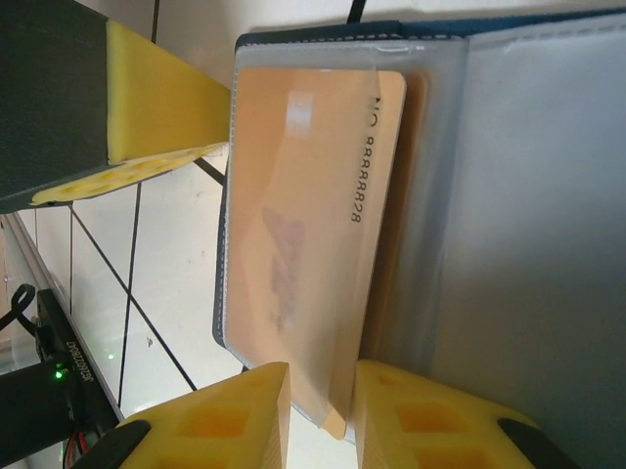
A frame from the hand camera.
(1) What's the sideways correction so the jaws line up with the beige card @ (302, 195)? (in meters)
Solution: Left 0.005 metres
(2) Vertical offset of the beige card @ (302, 195) w.r.t. gripper axis, tool frame.
a: down 0.040 metres
b: up 0.040 metres
Solution: b: up 0.040 metres
(3) Along the approach direction, how far is the beige card @ (302, 195) past the fingertips?
a: 0.019 metres
b: 0.041 metres
Solution: a: 0.019 metres
